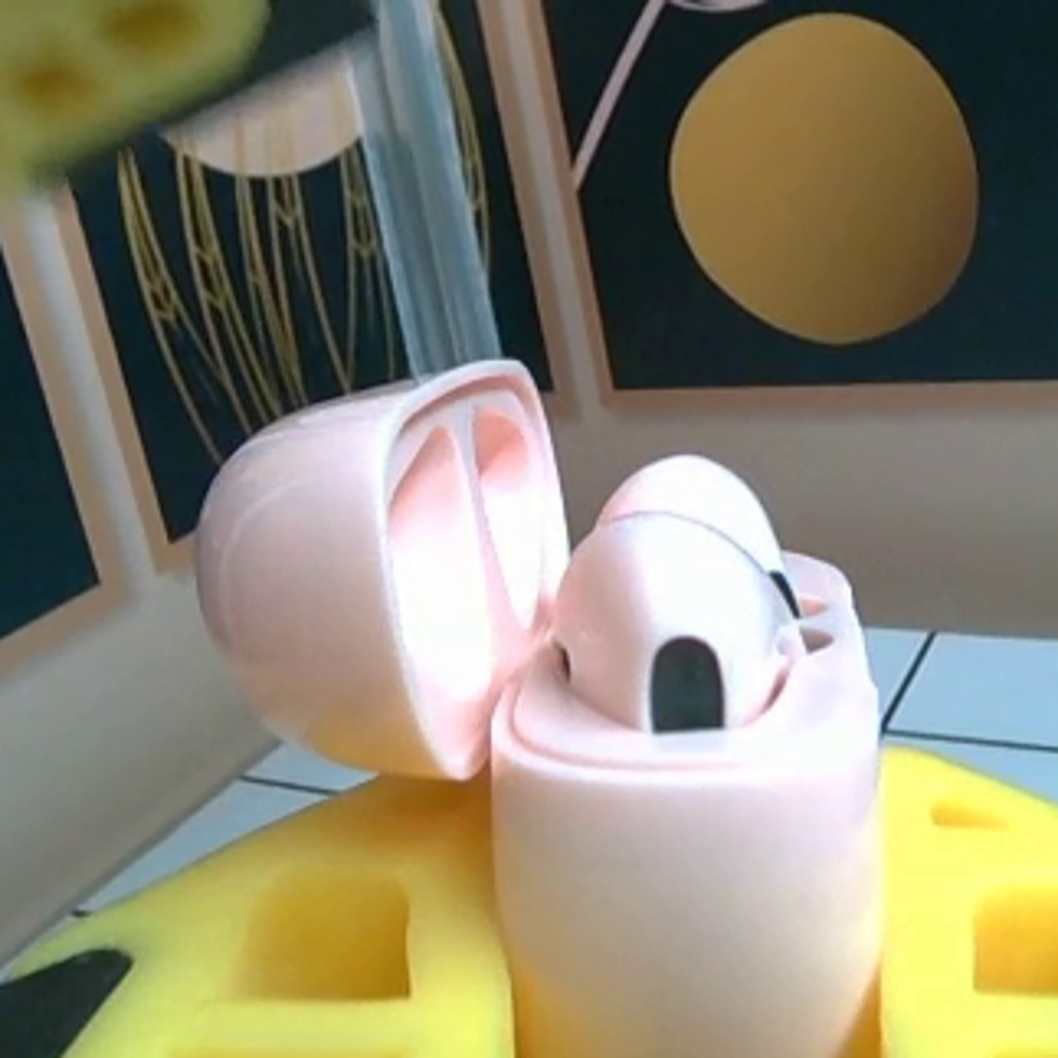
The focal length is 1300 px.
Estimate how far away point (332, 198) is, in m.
0.761
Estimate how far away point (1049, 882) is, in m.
0.071
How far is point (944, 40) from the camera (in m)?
0.657
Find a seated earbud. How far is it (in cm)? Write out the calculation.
Position in the image: (676, 643)
Endpoints: (568, 570), (776, 687)
Size in the image = sqrt((776 - 568)^2 + (687 - 570)^2) = 239 px
True size: about 1.3 cm
Distance = focal length * true size / size in the image = 1300 * 1.3 / 239 = 7.1 cm
